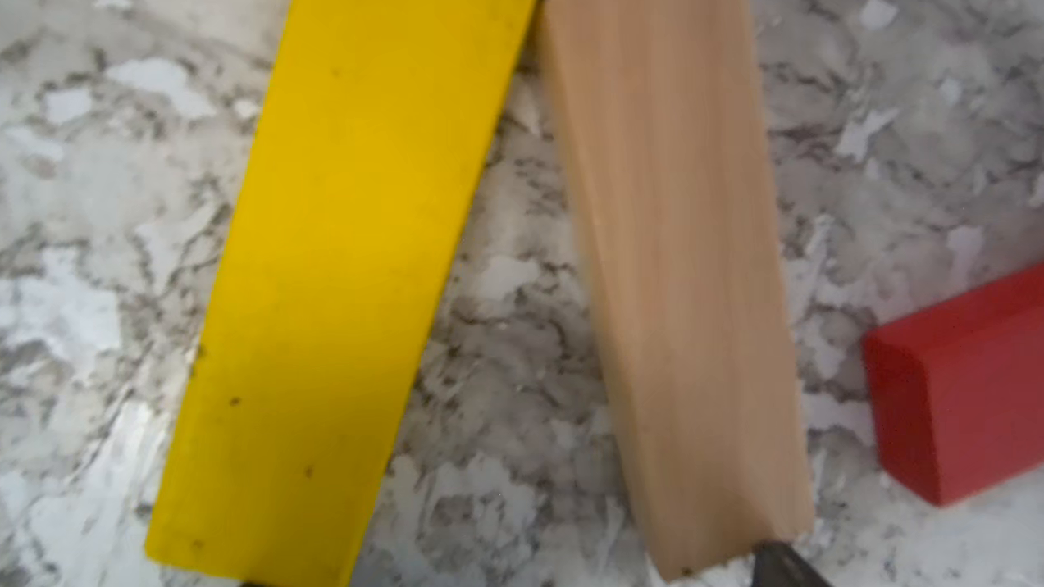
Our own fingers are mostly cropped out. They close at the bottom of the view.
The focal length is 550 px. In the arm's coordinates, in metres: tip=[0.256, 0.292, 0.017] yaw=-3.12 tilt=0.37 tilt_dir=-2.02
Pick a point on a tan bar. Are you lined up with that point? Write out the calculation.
Tan bar: at (672, 264)
Where the gripper would land: (511, 548)
Gap right in the image ≈ 0.021 m
Gap up in the image ≈ 0.053 m
Image right, in the arm's axes = (cos(yaw), sin(yaw)) = (cos(-3.12), sin(-3.12)) = (-1.000, -0.022)
Image up, in the arm's axes = (-sin(yaw), cos(yaw)) = (0.022, -1.000)
Move = gap right × image right + gap up × image up = 0.021 × (-1.000, -0.022) + 0.053 × (0.022, -1.000) = (-0.020, -0.053) m
New position = tip + move = (0.256, 0.292) + (-0.020, -0.053) = (0.236, 0.239) m
Distance to move = √((-0.020)² + (-0.053)²) = 0.057 m
Lined up (within 0.02 m)? 0.057 ≥ 0.02, so no
